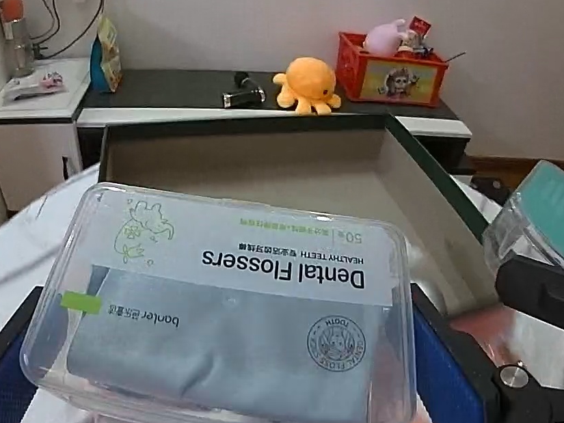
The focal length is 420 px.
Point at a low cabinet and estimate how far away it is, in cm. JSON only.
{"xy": [175, 88], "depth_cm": 126.3}
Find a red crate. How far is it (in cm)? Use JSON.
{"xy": [390, 75], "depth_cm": 121.0}
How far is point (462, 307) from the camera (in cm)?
20.9
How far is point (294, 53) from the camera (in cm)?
138.2
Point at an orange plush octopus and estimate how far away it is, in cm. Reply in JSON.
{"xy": [305, 83], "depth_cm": 113.5}
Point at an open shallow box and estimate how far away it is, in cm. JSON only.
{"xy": [246, 154], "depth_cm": 39.3}
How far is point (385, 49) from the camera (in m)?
1.204
